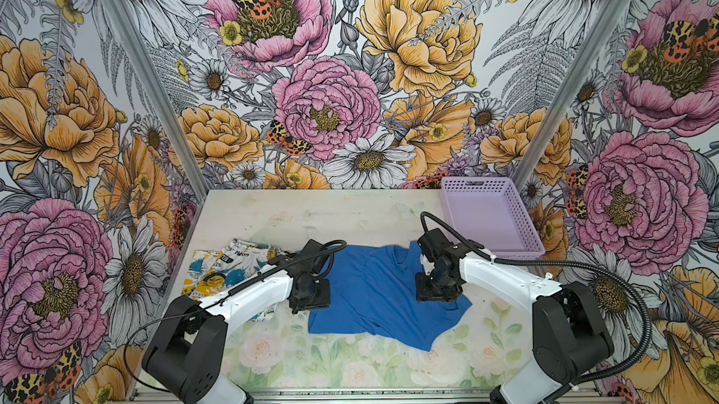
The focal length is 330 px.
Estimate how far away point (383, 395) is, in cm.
82.3
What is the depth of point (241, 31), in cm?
84.9
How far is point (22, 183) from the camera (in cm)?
56.9
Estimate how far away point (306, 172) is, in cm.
121.1
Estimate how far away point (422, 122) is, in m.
1.05
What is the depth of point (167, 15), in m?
0.82
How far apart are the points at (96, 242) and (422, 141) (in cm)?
96.2
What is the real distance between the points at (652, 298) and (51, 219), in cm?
125.5
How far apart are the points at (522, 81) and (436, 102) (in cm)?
24.5
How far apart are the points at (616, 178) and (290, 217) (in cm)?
94.3
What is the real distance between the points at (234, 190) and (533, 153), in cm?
109.7
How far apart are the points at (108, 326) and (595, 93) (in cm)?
137.6
